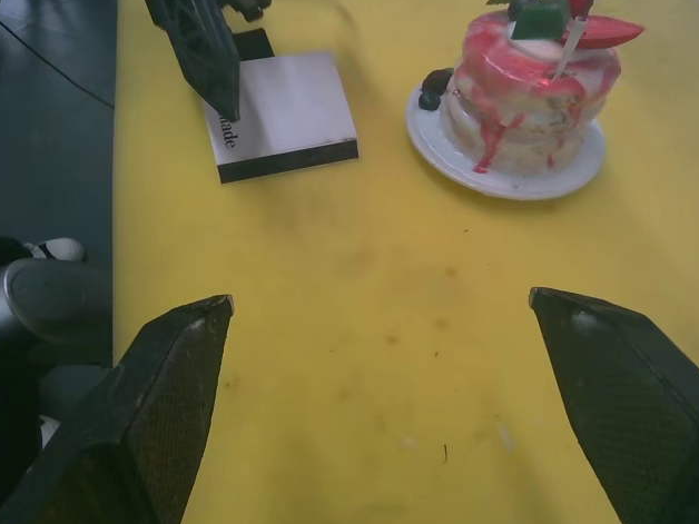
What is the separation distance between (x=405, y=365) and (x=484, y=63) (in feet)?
0.502

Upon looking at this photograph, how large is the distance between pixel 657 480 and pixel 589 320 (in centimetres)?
2.7

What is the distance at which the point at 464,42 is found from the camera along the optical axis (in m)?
0.231

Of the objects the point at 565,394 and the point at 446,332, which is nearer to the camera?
the point at 565,394

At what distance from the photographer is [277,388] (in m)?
0.187

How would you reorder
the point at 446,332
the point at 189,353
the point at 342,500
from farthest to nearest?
the point at 446,332, the point at 342,500, the point at 189,353

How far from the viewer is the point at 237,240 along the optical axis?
8.92 inches

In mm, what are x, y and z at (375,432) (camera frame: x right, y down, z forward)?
(11, 70, 180)

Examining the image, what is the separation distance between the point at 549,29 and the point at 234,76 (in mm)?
152

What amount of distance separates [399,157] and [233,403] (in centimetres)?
16.7

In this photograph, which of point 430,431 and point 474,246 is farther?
point 474,246

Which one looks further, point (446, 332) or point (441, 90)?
point (441, 90)

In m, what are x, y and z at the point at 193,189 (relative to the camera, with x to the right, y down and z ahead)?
(-0.088, -0.041, 0.245)

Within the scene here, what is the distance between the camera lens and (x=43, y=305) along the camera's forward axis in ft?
1.067

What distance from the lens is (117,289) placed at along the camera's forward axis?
0.688 feet

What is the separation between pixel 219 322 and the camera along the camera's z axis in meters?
0.093

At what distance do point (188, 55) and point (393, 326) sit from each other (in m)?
0.164

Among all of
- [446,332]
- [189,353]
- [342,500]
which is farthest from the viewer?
[446,332]

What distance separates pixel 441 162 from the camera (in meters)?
0.248

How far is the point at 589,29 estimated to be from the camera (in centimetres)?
19.5

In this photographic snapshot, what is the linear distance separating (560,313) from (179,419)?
2.98 inches

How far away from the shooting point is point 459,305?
213mm

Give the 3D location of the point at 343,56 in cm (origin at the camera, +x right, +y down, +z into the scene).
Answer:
(-0.5, -15.2, 32.0)
